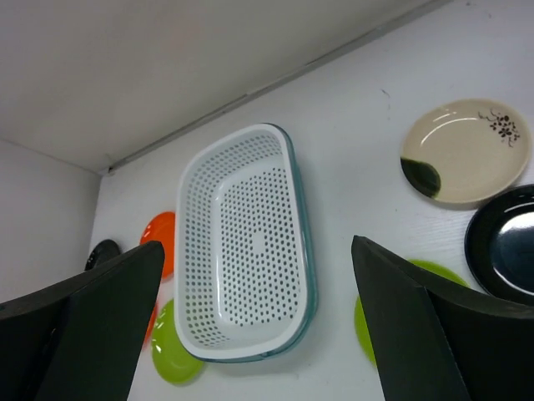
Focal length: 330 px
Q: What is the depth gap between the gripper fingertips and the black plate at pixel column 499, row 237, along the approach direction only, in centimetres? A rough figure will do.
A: 13 cm in the pointing direction.
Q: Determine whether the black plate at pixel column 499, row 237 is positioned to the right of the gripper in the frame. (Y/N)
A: Y
